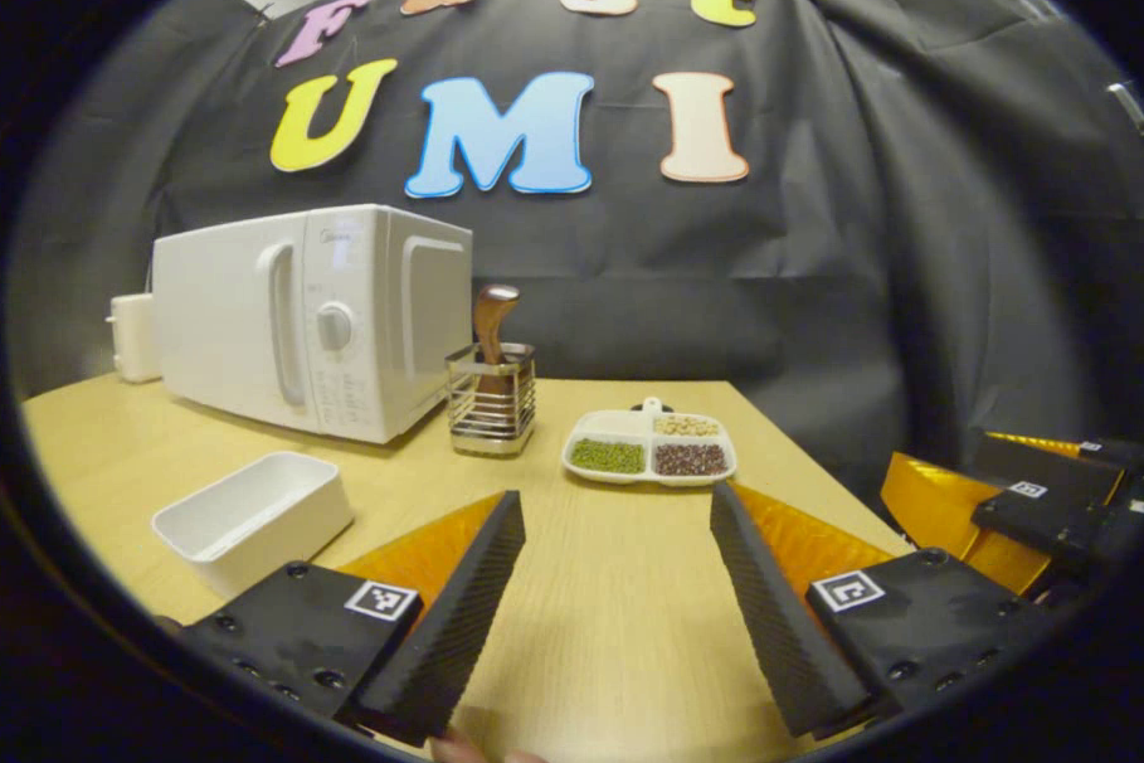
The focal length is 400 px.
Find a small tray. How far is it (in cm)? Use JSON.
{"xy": [602, 424], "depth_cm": 44.6}
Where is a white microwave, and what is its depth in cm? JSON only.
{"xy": [311, 302], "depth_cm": 31.5}
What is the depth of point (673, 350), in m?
0.704
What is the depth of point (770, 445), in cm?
42.0
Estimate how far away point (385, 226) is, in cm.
34.3
